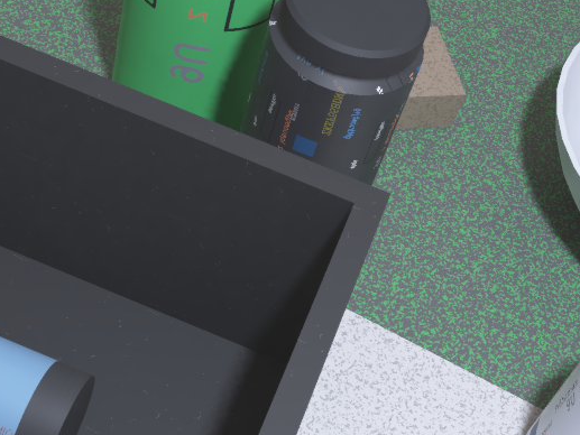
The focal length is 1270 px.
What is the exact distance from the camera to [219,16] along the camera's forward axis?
558 millimetres

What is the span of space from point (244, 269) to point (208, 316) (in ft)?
0.14

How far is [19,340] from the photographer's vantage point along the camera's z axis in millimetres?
539

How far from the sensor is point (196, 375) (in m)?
0.55

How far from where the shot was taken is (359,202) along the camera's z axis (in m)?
0.47

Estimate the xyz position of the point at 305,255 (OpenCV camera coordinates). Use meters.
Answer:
(0.006, 0.015, 0.500)

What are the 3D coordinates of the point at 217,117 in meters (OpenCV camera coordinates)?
(-0.035, -0.048, 0.613)

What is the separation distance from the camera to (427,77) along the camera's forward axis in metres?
0.66

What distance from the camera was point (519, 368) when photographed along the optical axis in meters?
0.59

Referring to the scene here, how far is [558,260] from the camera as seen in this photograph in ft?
2.08

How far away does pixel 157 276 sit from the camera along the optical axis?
543 mm

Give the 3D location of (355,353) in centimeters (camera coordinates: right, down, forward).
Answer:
(2.9, 6.2, 57.4)

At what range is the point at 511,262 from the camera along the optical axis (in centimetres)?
62.7
